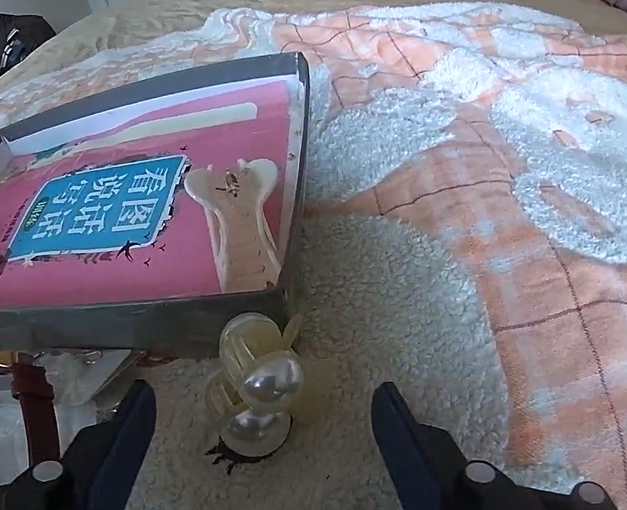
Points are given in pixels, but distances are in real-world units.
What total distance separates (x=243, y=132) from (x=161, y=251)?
0.381 feet

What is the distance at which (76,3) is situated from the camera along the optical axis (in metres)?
2.43

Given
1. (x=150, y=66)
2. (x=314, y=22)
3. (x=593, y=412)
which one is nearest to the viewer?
(x=593, y=412)

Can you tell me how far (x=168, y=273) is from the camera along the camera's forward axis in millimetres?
189

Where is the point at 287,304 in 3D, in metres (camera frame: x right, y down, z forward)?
(-0.009, 0.016, 0.135)

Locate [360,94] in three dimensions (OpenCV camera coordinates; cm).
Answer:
(3.7, -11.8, 28.8)

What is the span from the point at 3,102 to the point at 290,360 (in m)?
0.72

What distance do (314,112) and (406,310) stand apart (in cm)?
17.4

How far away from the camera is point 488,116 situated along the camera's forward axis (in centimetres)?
26.2

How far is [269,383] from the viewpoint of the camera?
11.0 centimetres

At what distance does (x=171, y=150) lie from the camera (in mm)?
271

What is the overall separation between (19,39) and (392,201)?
2.41 metres

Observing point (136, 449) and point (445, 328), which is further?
point (445, 328)

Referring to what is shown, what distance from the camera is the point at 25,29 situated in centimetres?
160.2

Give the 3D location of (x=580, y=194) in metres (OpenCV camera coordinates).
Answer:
(0.148, -0.036, 0.191)

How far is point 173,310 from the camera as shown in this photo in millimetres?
133

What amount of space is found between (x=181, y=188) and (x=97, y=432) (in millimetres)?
181

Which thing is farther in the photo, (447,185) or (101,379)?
(447,185)

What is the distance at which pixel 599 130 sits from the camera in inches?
9.47

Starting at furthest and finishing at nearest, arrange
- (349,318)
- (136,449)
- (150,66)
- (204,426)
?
(150,66) → (349,318) → (204,426) → (136,449)

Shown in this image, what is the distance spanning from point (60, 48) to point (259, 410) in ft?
3.54

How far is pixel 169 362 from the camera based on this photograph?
158 millimetres

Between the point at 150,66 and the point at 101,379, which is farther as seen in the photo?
the point at 150,66
